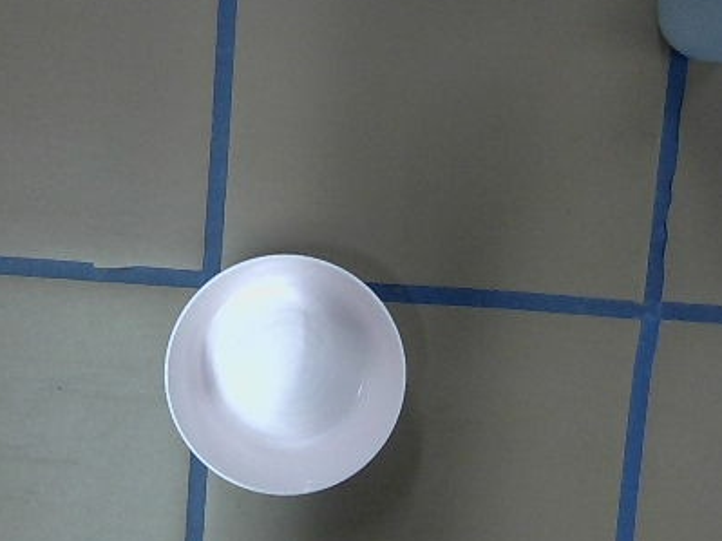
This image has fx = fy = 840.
Let me know the depth of the spot at column 319, row 163. (Unit: mm) Roughly is fine. Reply in plain English.
Answer: Maybe 454 millimeters.
Let me know the depth of the spot at column 138, row 449. (Unit: mm) Roughly is fine. Reply in plain English.
Answer: Maybe 455 millimeters.
Let me know the depth of the spot at column 590, row 310. (Unit: mm) Roughly is fine. Reply in plain English.
Answer: Maybe 465 millimeters.
Let me know the depth of the spot at column 404, row 136. (Unit: mm) Roughly is fine. Reply in plain English.
Answer: Maybe 456 millimeters.
Let me know the depth of the spot at column 630, row 66. (Unit: mm) Roughly is fine. Reply in plain English.
Answer: Maybe 461 millimeters.
